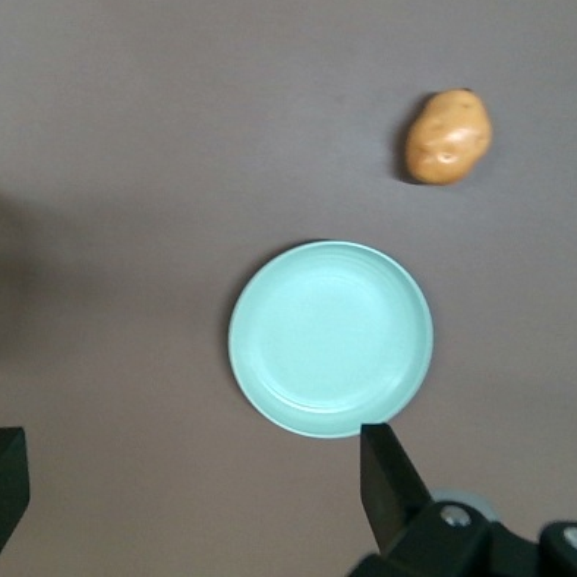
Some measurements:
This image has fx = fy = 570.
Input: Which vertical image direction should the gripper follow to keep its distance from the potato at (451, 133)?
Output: down
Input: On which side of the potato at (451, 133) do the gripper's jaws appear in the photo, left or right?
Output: left
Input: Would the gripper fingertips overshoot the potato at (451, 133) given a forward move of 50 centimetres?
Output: Yes.
